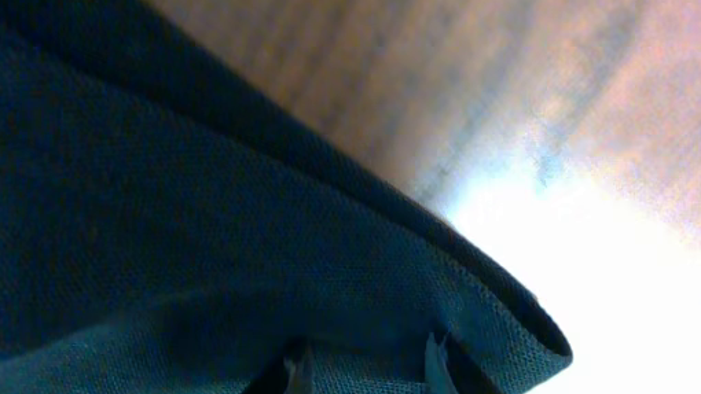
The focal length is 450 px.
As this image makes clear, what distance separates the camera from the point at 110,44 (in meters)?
0.08

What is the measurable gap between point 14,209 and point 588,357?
0.12 meters

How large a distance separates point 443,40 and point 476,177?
0.087 ft

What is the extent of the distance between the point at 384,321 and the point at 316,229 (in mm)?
25

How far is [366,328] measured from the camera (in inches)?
3.70

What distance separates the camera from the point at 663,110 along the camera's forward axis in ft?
0.27

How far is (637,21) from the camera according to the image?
77mm

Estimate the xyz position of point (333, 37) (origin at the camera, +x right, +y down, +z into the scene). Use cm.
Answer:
(-0.3, -2.8, 7.8)

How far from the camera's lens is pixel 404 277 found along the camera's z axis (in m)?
0.09

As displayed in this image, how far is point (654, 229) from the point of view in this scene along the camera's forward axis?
90 millimetres

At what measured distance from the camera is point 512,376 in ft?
0.31

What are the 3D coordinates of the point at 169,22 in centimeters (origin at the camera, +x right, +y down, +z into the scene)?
(-3.1, -3.0, 7.8)

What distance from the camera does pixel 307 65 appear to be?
0.08 m

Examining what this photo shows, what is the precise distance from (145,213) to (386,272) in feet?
0.16

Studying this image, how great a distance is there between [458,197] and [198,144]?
50mm

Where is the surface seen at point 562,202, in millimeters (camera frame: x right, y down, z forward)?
(43, 1, 88)

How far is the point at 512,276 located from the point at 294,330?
47mm

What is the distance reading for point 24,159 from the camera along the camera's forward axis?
0.277 feet
